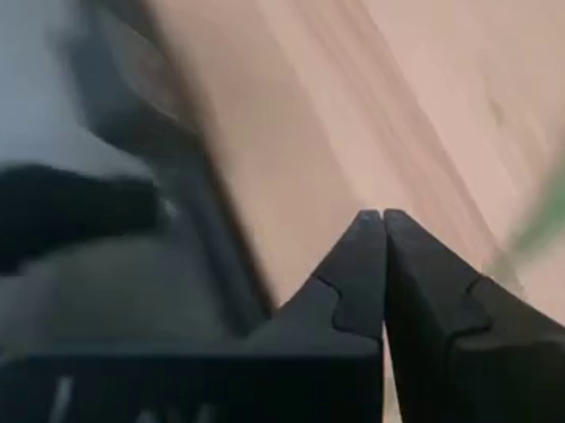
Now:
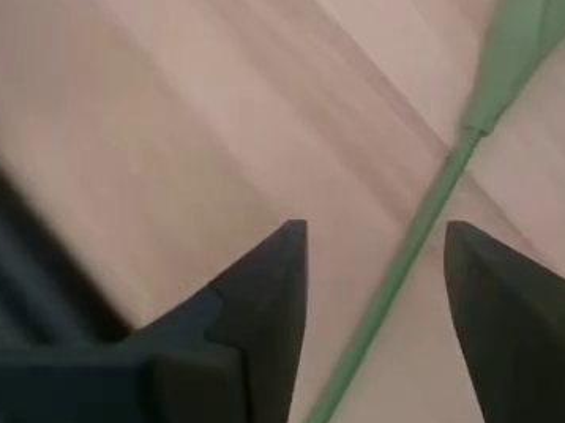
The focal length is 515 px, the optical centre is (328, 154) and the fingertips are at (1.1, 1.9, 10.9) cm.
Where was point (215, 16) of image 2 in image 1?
[376, 137]
